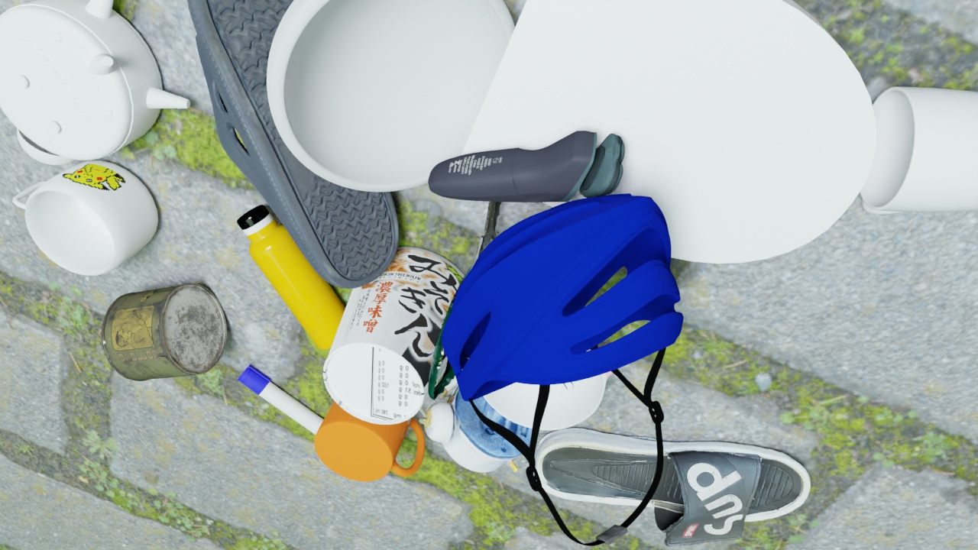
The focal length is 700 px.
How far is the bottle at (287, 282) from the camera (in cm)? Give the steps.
Edges: (244, 213), (334, 338)
Actual size ≈ 14.3 cm
Apparent size = sqrt((334 - 244)^2 + (338 - 213)^2) = 154 px
Depth = focal length * actual size / apparent size = 700 * 14.3 / 154 = 65.0 cm
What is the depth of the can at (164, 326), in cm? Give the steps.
Edges: (101, 332), (227, 332)
Actual size ≈ 12.4 cm
Apparent size = 227 - 101 = 126 px
Depth = focal length * actual size / apparent size = 700 * 12.4 / 126 = 68.9 cm
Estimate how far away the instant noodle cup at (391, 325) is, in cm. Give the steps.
Edges: (413, 246), (362, 420)
Actual size ≈ 15.9 cm
Apparent size = sqrt((413 - 362)^2 + (420 - 246)^2) = 181 px
Depth = focal length * actual size / apparent size = 700 * 15.9 / 181 = 61.5 cm
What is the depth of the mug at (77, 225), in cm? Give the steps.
Edges: (35, 244), (146, 186)
Actual size ≈ 11.6 cm
Apparent size = sqrt((146 - 35)^2 + (244 - 186)^2) = 125 px
Depth = focal length * actual size / apparent size = 700 * 11.6 / 125 = 65.0 cm
